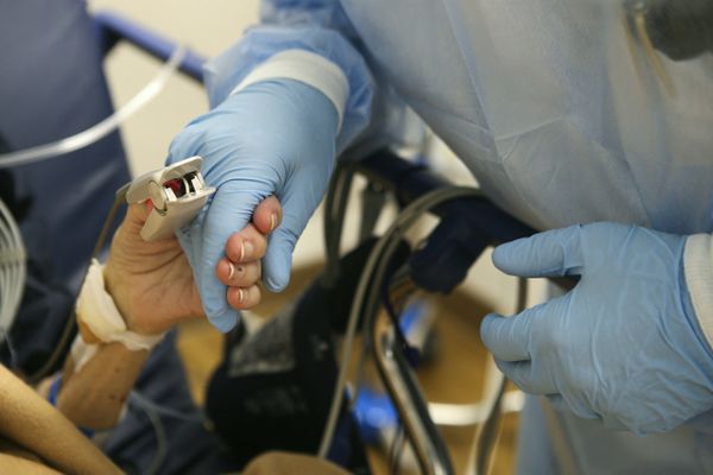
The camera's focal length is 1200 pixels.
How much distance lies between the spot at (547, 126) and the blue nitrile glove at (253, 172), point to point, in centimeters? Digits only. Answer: 20.5
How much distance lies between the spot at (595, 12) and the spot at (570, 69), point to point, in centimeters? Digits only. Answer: 4.4
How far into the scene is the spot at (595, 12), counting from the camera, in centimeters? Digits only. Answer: 77.6
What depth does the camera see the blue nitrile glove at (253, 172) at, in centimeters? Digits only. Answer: 80.7
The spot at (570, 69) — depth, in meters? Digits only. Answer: 0.802
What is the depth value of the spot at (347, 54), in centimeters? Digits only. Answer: 94.9
